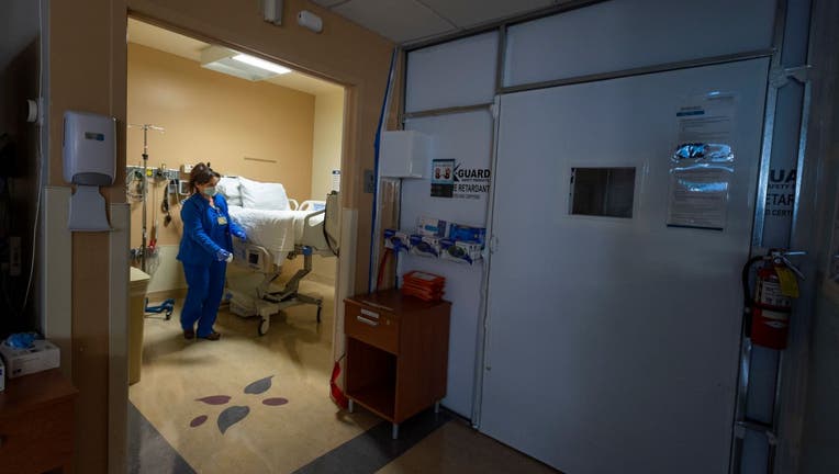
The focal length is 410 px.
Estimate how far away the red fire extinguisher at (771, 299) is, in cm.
155.9
